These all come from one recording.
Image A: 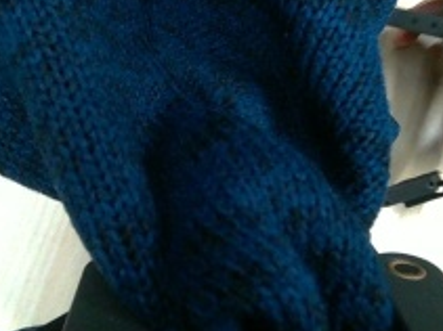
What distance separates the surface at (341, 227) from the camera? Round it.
Approx. 7 centimeters.

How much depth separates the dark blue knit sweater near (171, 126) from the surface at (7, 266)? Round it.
Approx. 19 centimeters.

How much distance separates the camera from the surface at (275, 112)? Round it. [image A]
Approx. 7 centimeters.

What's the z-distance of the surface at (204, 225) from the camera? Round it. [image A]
Approx. 6 centimeters.

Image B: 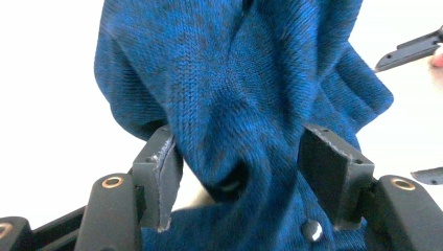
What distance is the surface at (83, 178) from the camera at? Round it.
Approx. 16 centimeters.

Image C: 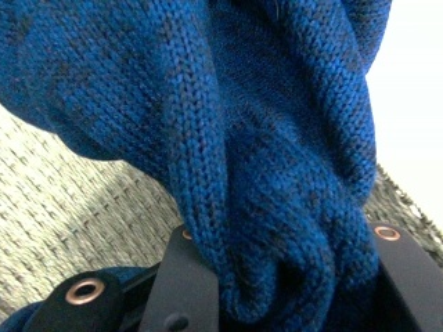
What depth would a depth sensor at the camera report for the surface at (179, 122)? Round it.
Approx. 7 centimeters.

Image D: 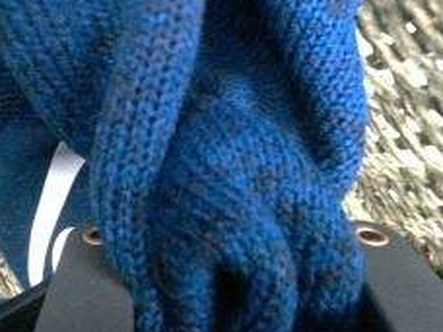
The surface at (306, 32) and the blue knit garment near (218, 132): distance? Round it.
Approx. 2 centimeters.

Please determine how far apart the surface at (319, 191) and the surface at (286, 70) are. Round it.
Approx. 2 centimeters.

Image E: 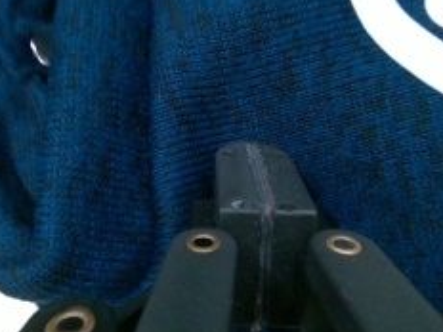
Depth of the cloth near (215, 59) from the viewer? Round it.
Approx. 12 centimeters.

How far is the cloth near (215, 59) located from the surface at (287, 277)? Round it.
Approx. 7 centimeters.

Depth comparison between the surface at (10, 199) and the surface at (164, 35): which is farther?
The surface at (164, 35).

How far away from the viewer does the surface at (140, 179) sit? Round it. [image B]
Approx. 7 centimeters.

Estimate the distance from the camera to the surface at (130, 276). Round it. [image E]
Approx. 10 centimeters.

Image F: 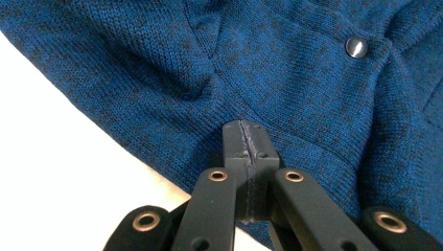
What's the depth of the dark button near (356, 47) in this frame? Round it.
Approx. 14 centimeters.

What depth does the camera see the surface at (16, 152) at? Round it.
Approx. 10 centimeters.

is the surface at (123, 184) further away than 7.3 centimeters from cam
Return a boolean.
True

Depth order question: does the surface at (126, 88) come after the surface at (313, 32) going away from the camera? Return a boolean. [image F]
False

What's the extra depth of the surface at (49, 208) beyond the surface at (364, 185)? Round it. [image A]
Approx. 20 centimeters.

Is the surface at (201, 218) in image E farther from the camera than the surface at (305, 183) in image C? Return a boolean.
True

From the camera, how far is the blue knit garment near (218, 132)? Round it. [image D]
Approx. 7 centimeters.

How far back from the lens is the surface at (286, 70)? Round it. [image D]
Approx. 7 centimeters.

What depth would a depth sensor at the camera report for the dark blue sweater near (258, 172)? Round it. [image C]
Approx. 7 centimeters.

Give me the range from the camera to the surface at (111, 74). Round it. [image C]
Approx. 7 centimeters.

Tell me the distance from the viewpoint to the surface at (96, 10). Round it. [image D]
Approx. 6 centimeters.

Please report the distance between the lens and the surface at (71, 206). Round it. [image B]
Approx. 16 centimeters.

